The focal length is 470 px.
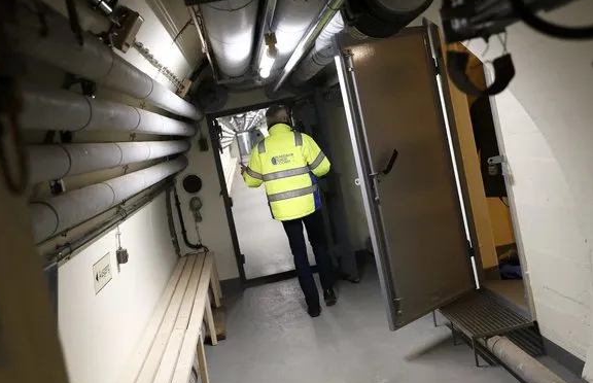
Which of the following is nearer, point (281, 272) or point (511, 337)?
point (511, 337)

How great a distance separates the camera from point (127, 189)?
253 cm

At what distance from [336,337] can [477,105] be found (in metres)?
2.15

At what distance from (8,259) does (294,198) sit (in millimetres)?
3286

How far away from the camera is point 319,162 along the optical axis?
419 cm

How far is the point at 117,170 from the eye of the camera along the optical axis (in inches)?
111

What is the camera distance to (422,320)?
3.71 meters

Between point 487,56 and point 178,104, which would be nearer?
point 487,56

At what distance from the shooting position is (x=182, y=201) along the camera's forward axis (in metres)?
5.22

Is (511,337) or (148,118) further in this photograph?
(511,337)

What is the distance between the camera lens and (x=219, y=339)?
404cm

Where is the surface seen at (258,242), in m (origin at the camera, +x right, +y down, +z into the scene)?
(-0.55, 0.74, 6.94)

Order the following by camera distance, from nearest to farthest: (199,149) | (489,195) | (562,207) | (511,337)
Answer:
(562,207) → (511,337) → (489,195) → (199,149)

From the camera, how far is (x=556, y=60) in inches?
66.3

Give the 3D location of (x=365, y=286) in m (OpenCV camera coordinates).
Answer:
(0.69, 0.94, 4.69)

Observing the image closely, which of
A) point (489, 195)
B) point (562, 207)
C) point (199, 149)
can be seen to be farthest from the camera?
point (199, 149)

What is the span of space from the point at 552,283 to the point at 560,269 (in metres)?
0.13

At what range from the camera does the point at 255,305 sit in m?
4.75

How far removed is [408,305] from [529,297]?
741 mm

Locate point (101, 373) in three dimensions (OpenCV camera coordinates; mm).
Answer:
(-898, 836, 2197)

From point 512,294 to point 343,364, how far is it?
1263 millimetres

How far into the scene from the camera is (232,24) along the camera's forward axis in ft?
7.94

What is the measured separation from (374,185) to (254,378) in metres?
1.55
